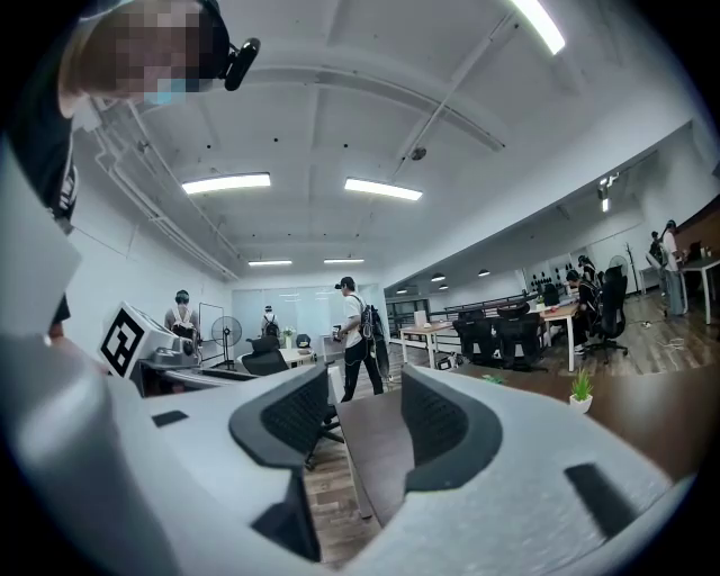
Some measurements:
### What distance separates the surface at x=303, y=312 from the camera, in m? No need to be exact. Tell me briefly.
I'd say 5.4 m.

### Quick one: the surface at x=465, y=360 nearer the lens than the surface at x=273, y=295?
Yep.

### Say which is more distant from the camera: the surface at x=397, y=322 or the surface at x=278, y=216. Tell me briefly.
The farther one is the surface at x=397, y=322.

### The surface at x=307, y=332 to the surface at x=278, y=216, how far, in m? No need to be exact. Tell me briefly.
Estimated: 3.6 m.

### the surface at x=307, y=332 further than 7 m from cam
Nope.

